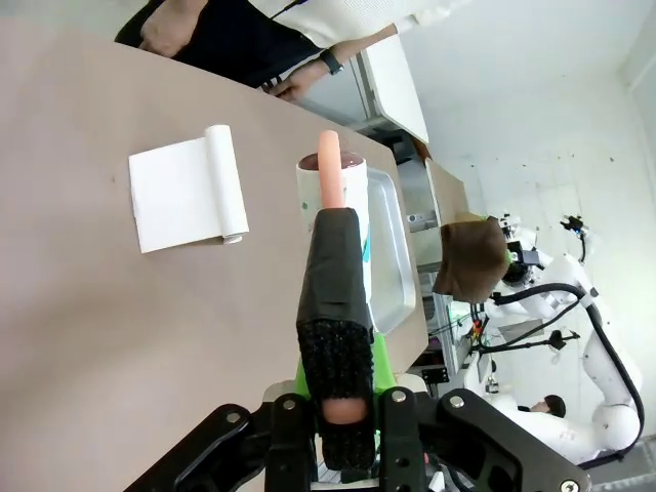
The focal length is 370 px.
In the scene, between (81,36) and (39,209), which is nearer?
(39,209)

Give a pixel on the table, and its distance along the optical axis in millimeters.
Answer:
(92, 329), 275 millimeters

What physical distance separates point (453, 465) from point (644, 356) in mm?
4000

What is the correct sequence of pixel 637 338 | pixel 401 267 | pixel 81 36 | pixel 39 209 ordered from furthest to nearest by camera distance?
pixel 637 338, pixel 401 267, pixel 81 36, pixel 39 209

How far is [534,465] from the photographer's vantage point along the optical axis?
0.071m

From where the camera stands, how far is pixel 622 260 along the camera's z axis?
2.730m

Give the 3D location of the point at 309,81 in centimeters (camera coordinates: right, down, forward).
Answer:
(-5.7, -40.1, 74.0)

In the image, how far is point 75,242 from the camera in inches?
10.74

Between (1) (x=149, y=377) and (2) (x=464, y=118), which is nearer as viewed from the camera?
(1) (x=149, y=377)

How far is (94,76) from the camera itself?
296 mm

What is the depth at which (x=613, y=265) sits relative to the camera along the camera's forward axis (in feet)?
9.148

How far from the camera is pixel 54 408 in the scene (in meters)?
0.226

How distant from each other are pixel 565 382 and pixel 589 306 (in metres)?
2.908

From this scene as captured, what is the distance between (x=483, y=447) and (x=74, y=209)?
0.348 m

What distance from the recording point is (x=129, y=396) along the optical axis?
294mm

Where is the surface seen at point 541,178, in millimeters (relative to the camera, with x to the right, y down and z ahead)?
(1976, -825, 3103)

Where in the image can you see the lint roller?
[333,195]

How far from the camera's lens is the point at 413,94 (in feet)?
5.237

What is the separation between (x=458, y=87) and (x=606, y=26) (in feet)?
5.383
